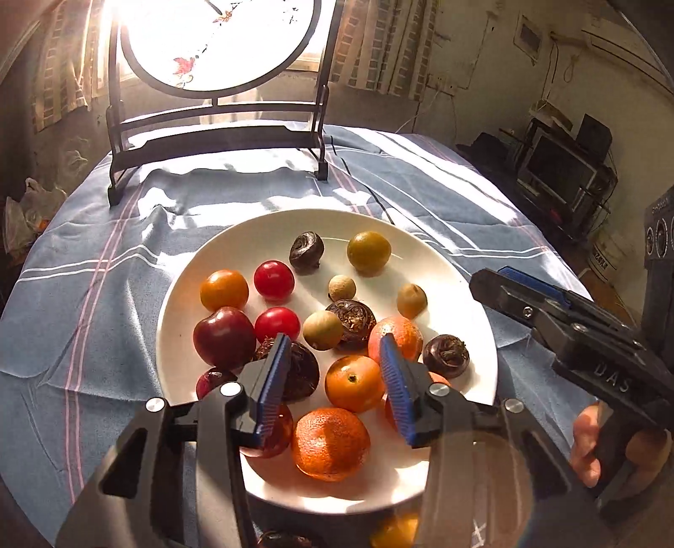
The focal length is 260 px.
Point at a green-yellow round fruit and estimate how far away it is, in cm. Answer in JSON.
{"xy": [369, 251], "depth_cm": 22.8}
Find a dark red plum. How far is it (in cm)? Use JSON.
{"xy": [223, 337], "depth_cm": 14.2}
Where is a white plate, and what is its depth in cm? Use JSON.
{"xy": [456, 302], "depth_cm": 21.6}
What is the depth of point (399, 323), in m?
0.164
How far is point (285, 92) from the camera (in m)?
0.853
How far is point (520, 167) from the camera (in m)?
1.202
